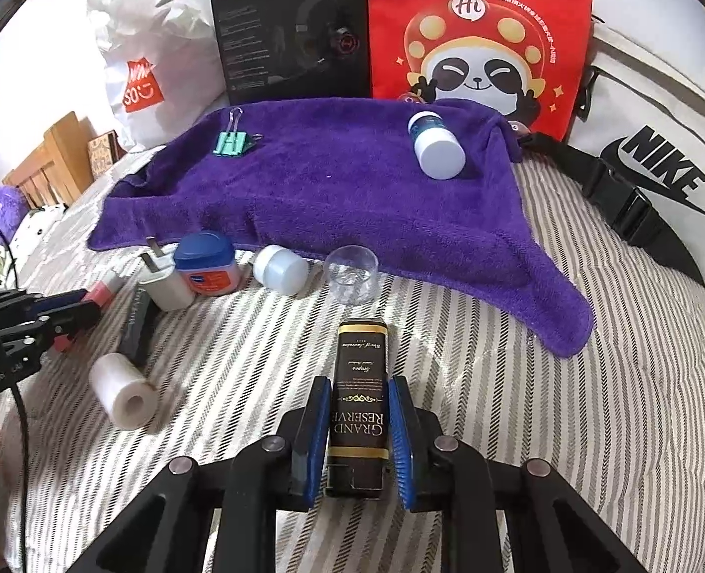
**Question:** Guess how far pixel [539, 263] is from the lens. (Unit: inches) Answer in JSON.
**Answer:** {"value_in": 4.8}

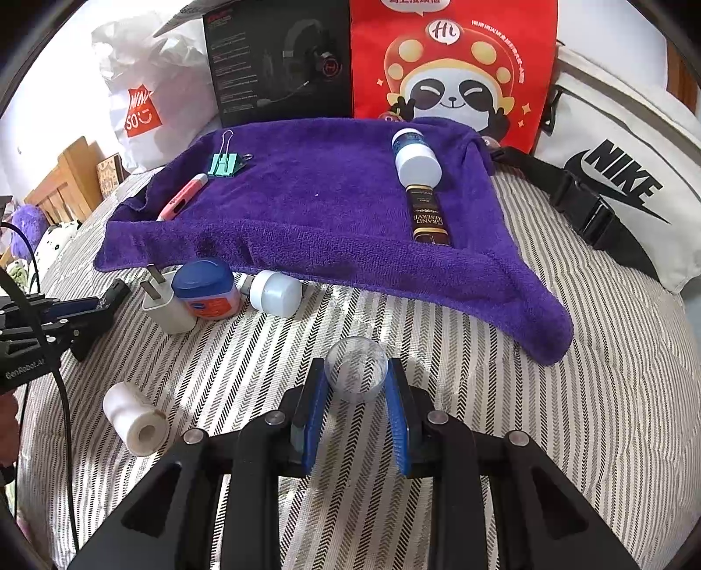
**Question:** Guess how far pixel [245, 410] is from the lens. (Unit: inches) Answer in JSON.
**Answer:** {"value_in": 4.6}

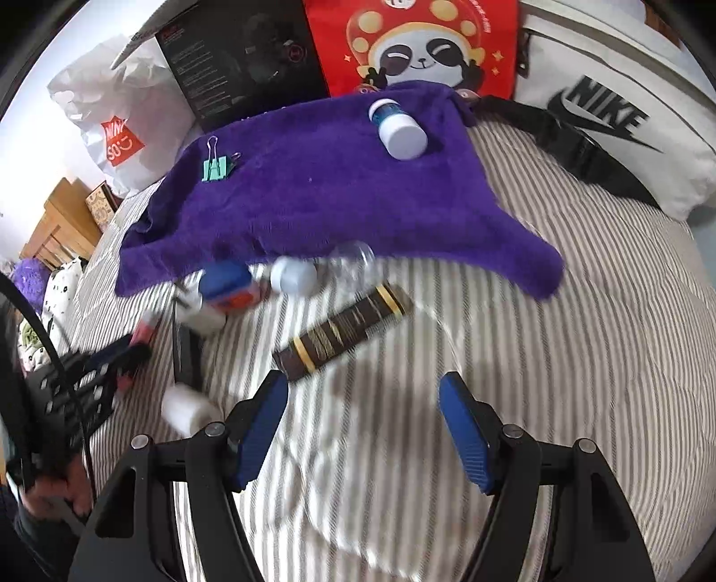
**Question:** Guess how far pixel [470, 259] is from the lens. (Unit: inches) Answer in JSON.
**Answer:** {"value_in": 6.2}

